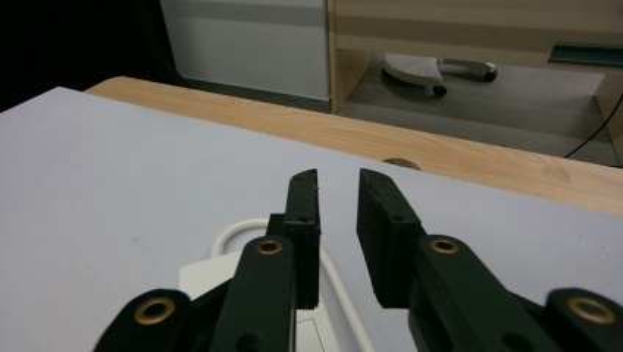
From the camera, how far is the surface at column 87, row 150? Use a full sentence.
From where the picture was taken, the surface at column 87, row 150 is about 371 millimetres away.
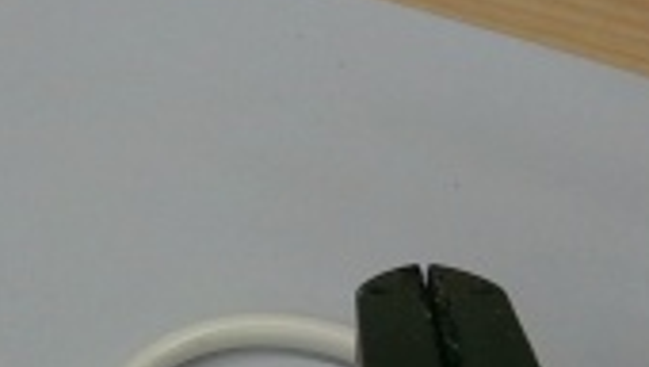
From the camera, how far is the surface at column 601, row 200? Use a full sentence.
From where the picture was taken, the surface at column 601, row 200 is about 202 millimetres away.
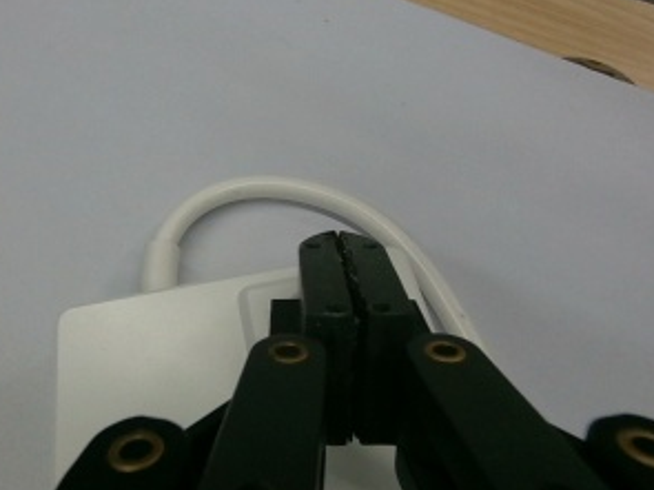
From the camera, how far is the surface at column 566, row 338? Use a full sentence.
From where the picture was taken, the surface at column 566, row 338 is about 142 millimetres away.
